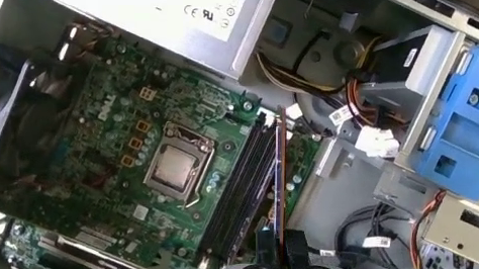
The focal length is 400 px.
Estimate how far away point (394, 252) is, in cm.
40.6
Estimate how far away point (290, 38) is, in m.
0.39
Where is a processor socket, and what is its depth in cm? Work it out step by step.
Position in the image: (183, 154)
Edge pixels: (168, 195), (192, 131)
Size in the image = sqrt((192 - 168)^2 + (195 - 131)^2) = 68 px
Actual size: about 6.6 cm
Depth = focal length * actual size / size in the image = 400 * 6.6 / 68 = 38.8 cm
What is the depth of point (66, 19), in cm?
30.2
